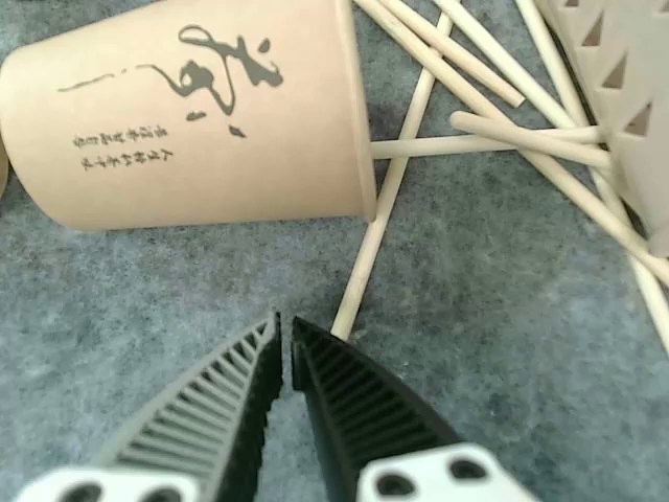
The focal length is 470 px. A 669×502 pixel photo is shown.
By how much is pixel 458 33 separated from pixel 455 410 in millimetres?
141

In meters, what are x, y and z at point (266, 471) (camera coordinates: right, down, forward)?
(-0.021, 0.067, 0.145)

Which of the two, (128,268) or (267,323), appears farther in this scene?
(128,268)

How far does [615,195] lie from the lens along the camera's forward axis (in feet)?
0.529

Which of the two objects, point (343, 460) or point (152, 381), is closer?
point (343, 460)

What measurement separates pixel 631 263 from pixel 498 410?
0.067 m

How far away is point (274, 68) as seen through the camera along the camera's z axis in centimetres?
10.3

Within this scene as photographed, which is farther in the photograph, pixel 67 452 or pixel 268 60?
pixel 67 452

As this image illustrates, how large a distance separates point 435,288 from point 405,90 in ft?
0.250

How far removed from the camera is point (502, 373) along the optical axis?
152 mm

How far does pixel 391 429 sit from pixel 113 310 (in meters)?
0.112

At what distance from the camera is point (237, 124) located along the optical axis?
0.354 feet

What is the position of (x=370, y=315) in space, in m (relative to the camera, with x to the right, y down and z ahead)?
(0.012, 0.021, 0.157)

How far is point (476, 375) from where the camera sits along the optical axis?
152 millimetres

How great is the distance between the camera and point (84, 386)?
0.152 metres

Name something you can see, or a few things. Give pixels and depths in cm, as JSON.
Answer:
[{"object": "cup", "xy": [199, 115], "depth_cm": 10.9}]

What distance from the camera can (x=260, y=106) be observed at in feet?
0.347

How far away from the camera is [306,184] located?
0.114 meters
